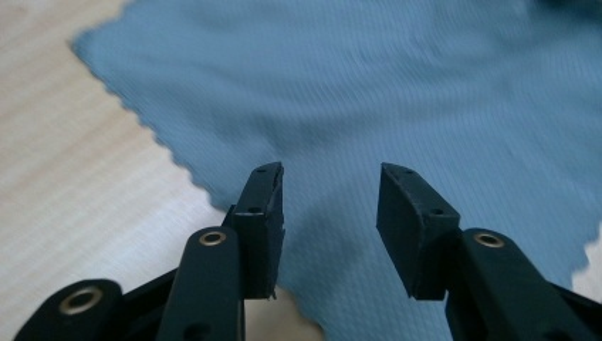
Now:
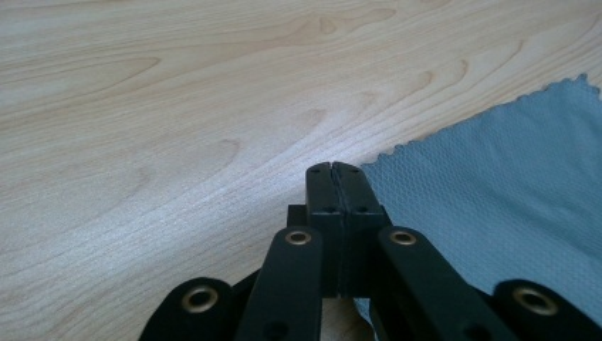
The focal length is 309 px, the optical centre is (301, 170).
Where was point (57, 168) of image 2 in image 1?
out of view
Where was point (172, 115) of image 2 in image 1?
out of view
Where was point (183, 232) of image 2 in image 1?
out of view
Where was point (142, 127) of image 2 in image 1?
out of view
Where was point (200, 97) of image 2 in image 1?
out of view
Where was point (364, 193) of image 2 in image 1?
on the gripper
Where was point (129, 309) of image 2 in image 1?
out of view
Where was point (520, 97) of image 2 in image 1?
out of view
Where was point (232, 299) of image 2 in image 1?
on the gripper
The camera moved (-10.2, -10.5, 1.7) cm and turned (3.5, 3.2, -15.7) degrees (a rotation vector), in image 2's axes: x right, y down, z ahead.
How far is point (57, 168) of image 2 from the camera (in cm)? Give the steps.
In image 1: out of view, so can't triangulate
Depth by eye ≈ 13.1 cm
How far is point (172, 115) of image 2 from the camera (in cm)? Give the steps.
In image 1: out of view, so can't triangulate
Depth by eye ≈ 15.2 cm
